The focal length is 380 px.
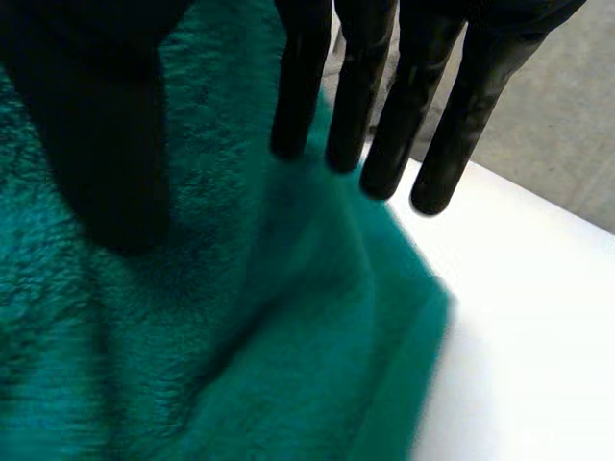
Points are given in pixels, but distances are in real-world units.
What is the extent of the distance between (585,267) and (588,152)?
228mm

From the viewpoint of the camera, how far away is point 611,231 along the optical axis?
458 mm

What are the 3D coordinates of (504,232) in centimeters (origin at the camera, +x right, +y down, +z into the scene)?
(18.2, 0.5, 34.3)

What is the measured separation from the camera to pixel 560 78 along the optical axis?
49.0 cm

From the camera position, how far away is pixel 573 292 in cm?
27.2

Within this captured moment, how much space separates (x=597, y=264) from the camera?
1.112 feet

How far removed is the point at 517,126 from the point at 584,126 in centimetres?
8.4

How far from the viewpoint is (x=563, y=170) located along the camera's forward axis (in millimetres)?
495

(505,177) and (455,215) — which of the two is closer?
(455,215)

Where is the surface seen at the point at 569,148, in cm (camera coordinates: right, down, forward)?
(34.5, -10.3, 48.7)

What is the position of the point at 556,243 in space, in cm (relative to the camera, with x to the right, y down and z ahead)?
(24.2, 1.5, 35.9)

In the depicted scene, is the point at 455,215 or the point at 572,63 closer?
the point at 455,215

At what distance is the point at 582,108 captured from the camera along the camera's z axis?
47.3 cm

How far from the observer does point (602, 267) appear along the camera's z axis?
0.335 meters

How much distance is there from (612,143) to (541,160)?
0.080 m

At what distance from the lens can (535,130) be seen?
0.519m

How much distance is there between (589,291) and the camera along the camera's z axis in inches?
11.09

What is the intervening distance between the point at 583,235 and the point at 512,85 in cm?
24.8

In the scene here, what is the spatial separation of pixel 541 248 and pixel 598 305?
81mm

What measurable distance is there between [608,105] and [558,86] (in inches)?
2.53

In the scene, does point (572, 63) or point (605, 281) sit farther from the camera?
point (572, 63)
